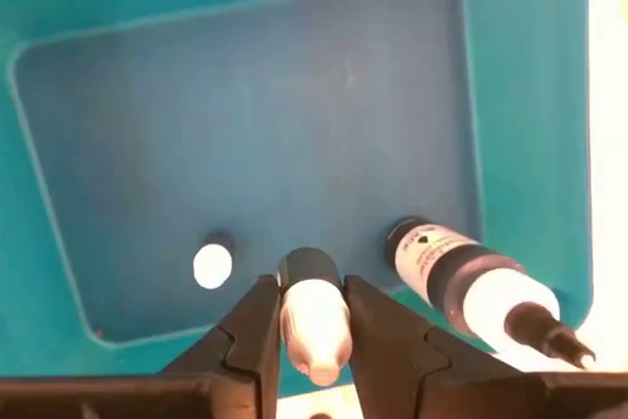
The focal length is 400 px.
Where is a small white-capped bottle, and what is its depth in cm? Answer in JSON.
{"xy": [315, 313], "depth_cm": 8.7}
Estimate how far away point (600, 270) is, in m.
0.24
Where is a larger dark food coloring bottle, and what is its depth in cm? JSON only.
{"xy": [497, 306], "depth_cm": 13.6}
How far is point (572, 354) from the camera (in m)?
0.12
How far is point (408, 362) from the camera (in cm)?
6.4
